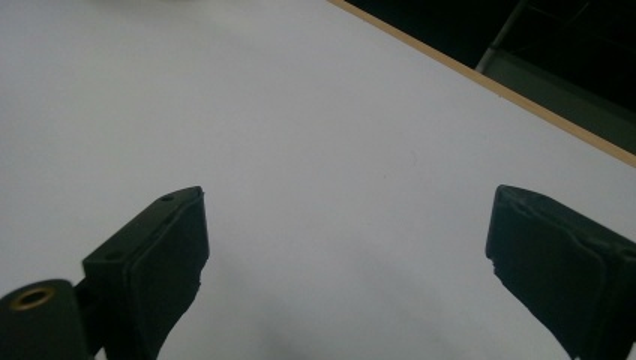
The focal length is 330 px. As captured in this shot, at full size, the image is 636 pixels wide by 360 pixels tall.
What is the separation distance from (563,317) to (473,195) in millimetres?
180

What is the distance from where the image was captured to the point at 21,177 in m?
0.159

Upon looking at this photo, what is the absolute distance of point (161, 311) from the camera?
69 mm

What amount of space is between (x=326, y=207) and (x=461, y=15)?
188.2cm

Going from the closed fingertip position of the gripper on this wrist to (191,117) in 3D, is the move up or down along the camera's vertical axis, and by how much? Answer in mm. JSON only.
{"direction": "up", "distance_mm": 49}

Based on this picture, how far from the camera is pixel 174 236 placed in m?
0.076

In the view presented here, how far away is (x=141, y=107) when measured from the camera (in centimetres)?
21.5

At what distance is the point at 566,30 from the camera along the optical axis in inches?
57.02

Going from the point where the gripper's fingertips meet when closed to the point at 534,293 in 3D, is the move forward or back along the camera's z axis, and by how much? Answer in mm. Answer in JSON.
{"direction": "back", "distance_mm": 36}

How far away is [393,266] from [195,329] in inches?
4.06

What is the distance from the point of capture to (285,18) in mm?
381

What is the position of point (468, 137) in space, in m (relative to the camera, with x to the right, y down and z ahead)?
(0.137, -0.038, 0.295)

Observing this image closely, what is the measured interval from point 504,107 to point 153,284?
0.394m

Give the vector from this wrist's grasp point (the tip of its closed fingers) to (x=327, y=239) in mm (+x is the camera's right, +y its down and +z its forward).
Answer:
(-3, 26, 68)

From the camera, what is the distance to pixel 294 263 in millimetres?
165

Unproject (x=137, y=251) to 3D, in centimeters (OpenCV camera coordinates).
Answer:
(-3.5, 1.4, 6.4)

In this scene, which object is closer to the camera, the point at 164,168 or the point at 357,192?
the point at 164,168

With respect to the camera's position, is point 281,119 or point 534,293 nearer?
point 534,293

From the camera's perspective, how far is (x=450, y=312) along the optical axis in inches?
6.58

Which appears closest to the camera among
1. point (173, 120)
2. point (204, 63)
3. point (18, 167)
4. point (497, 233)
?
point (497, 233)

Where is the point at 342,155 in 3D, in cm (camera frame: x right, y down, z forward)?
(1.8, -1.7, 23.3)

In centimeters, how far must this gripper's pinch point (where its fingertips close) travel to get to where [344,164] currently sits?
11.6

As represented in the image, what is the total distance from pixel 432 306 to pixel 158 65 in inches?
10.02

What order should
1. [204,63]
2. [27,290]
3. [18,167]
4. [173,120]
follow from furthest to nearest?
[204,63], [173,120], [18,167], [27,290]

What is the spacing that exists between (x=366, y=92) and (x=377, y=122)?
0.151 ft

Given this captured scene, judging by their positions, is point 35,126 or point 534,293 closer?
point 534,293

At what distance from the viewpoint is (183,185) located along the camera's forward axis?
7.12 inches
